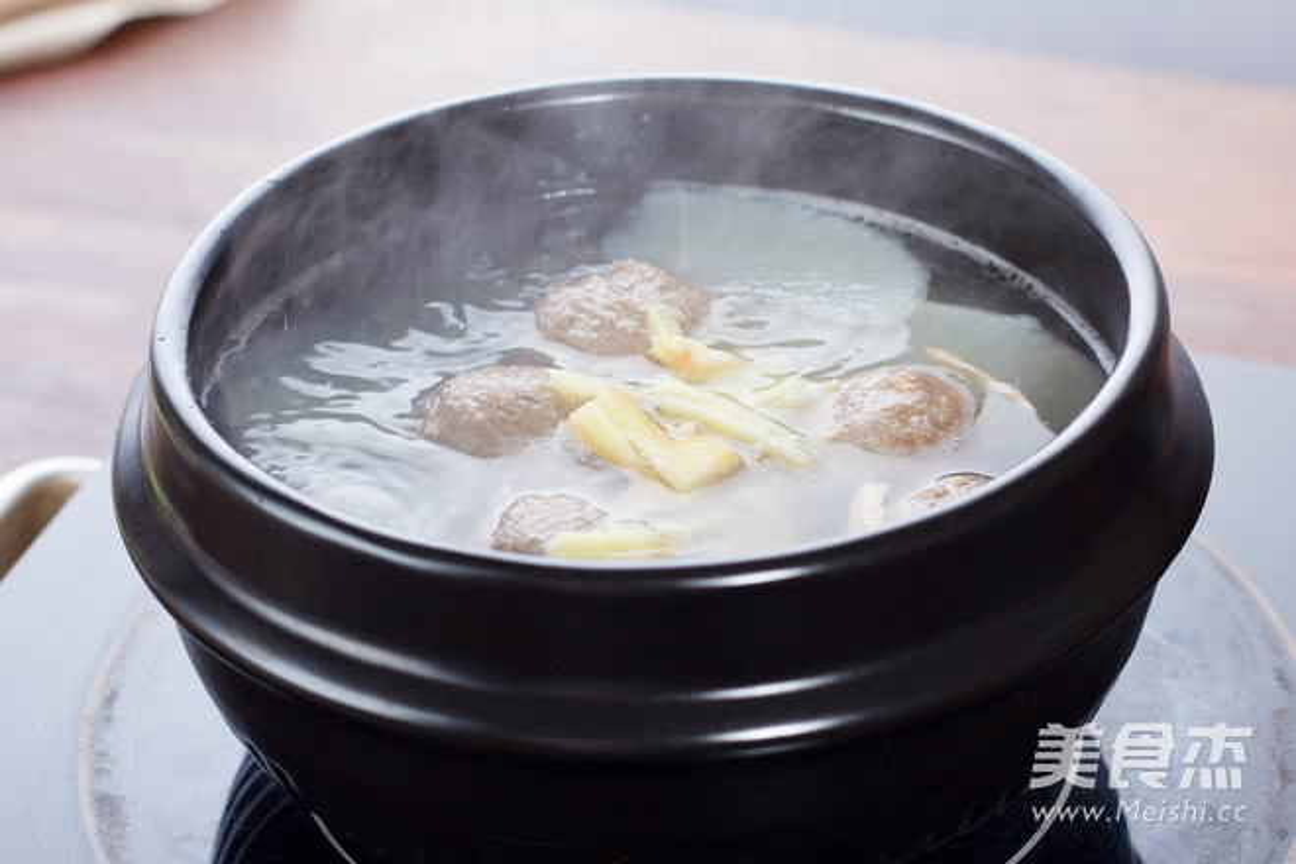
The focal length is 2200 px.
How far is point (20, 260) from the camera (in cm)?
70.4
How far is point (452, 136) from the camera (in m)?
0.52
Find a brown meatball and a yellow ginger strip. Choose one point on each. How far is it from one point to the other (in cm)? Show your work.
Brown meatball: at (617, 307), depth ≈ 49.9 cm
Yellow ginger strip: at (648, 442), depth ≈ 44.7 cm
Gap in the image plane ≈ 3.1 cm
Depth gap = 49.9 − 44.7 = 5.2 cm
Total distance = √(gap in the image plane² + depth gap²) = √(3.1² + 5.2²) = 6.1 cm
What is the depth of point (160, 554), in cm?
40.9
